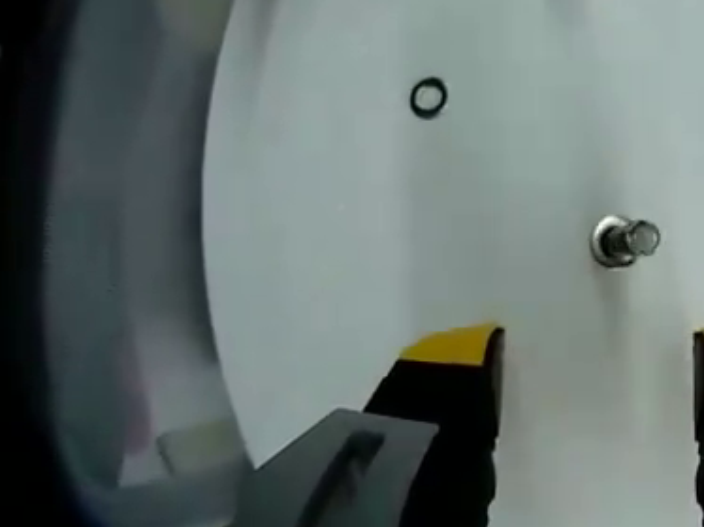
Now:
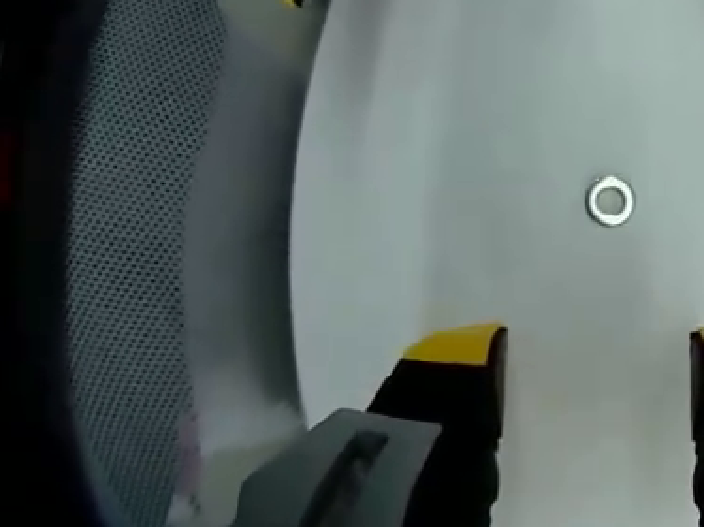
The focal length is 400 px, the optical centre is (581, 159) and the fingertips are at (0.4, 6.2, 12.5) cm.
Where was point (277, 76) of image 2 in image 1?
[192, 58]
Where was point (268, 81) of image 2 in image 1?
[187, 62]
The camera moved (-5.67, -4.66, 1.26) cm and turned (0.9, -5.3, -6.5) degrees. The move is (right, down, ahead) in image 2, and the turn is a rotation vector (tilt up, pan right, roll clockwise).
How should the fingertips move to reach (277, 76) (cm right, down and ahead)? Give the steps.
In image 1: (192, 58)
Lens distortion: too large to triangulate
Depth: about 17.3 cm
Right of the camera: about -17.1 cm
Down from the camera: about -4.7 cm
Offset = (right, down, depth) - fingertips = (-17.1, -4.7, 17.3) - (0.4, 6.2, 12.5) = (-17.5, -10.9, 4.8) cm
Between the fingers? no
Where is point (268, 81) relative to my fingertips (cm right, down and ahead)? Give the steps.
In image 1: (187, 62)
Lens distortion: too large to triangulate
Depth: about 16.9 cm
Right of the camera: about -17.5 cm
Down from the camera: about -4.3 cm
Offset = (right, down, depth) - fingertips = (-17.5, -4.3, 16.9) - (0.4, 6.2, 12.5) = (-17.9, -10.5, 4.4) cm
Between the fingers? no
